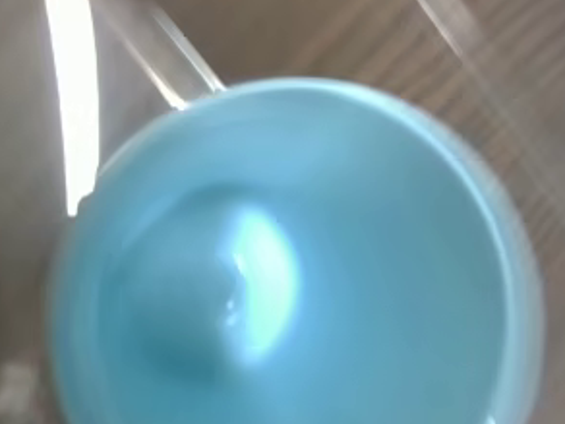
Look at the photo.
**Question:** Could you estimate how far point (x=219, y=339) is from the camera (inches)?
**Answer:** The estimated depth of point (x=219, y=339) from the camera is 7.1 in.

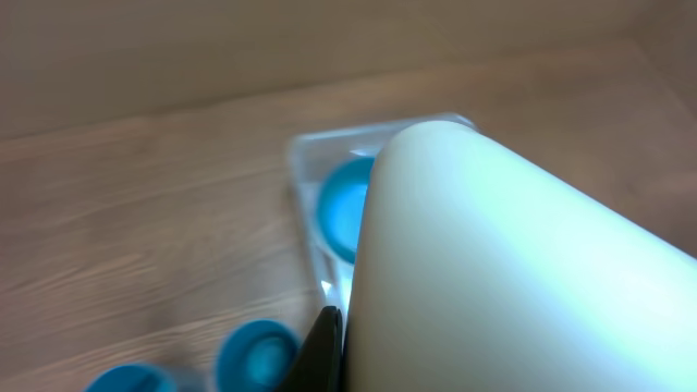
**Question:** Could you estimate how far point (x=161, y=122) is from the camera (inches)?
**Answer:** The estimated depth of point (x=161, y=122) from the camera is 24.6 in.

